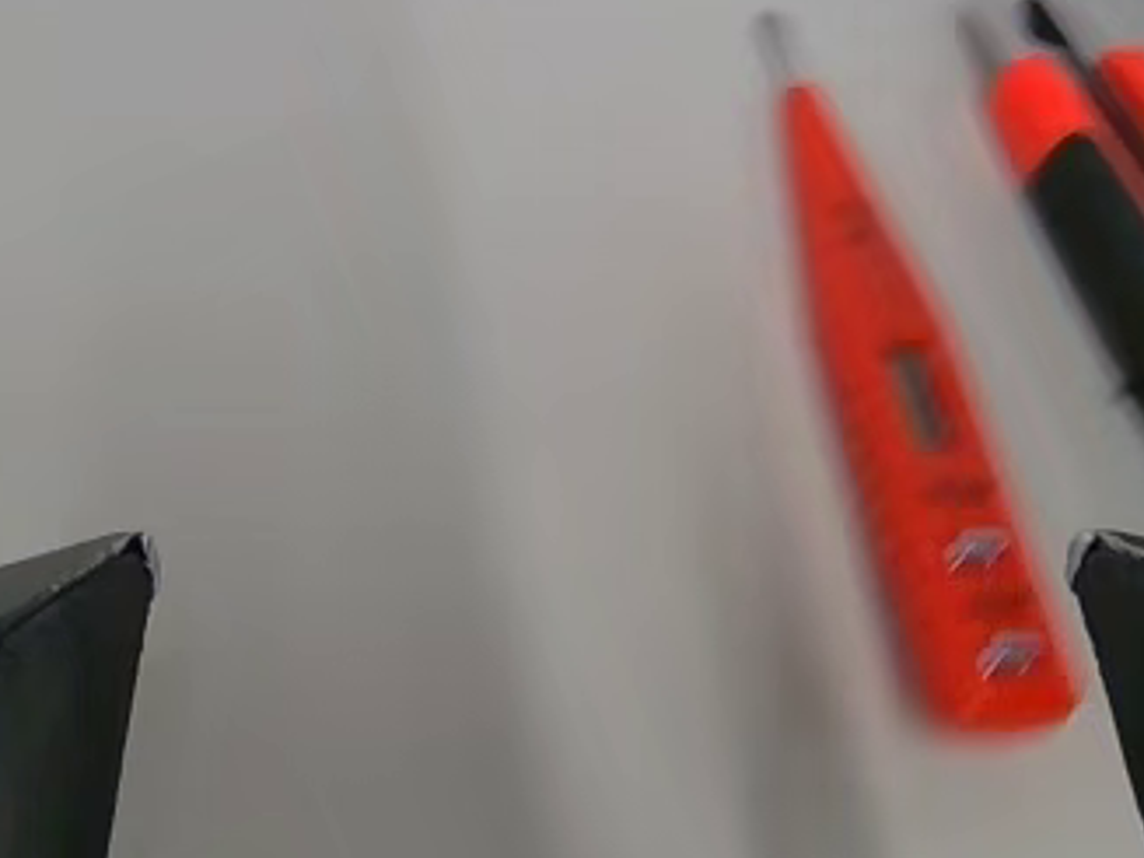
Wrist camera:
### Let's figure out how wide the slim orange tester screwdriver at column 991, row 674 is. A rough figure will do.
0.02 metres

